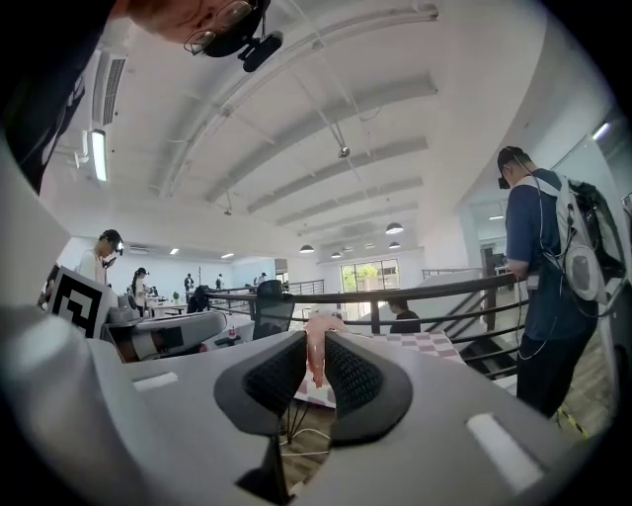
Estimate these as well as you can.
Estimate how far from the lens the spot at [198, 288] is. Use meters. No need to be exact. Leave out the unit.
2.2
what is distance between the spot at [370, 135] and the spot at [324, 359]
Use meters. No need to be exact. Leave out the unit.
3.5
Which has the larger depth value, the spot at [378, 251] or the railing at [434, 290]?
spot at [378, 251]
